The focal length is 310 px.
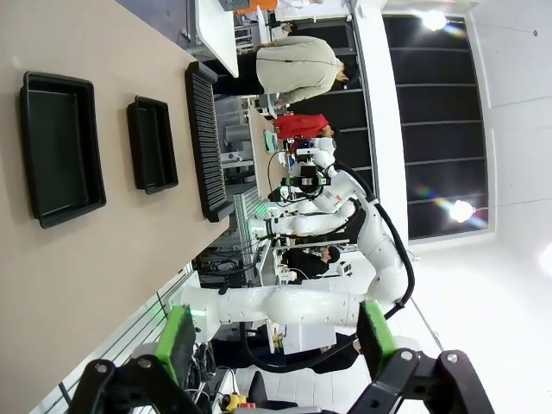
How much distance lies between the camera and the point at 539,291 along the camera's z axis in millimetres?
2991

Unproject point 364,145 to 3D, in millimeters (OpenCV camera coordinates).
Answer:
(1519, -1137, 5151)

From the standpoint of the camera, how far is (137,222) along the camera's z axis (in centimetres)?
55.0

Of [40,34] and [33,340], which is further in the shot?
[40,34]

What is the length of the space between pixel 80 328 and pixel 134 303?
15.3 cm

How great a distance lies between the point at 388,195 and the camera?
5.123 m

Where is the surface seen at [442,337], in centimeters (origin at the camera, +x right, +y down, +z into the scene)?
(193.3, 146.8, 304.7)

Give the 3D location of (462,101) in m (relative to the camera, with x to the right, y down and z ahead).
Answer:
(3.313, -1.954, 4.602)

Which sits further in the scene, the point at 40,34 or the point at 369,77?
the point at 369,77

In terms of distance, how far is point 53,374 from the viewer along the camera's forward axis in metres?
0.281

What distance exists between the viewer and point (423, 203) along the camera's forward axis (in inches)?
203.63

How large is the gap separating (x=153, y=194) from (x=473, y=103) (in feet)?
19.030

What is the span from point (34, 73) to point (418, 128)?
5.491m

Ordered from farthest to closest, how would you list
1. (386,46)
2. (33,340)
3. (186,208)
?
(386,46) > (186,208) > (33,340)

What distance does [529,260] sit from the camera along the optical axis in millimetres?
3683

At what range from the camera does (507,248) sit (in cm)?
426.4

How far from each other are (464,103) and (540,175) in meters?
1.973

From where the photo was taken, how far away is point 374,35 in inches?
174.07

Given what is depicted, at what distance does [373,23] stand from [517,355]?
5.166 meters

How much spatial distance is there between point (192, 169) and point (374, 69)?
472.8 centimetres

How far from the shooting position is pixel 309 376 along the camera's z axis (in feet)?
9.894

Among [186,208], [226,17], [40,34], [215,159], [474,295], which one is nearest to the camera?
[40,34]

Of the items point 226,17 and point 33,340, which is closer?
point 33,340
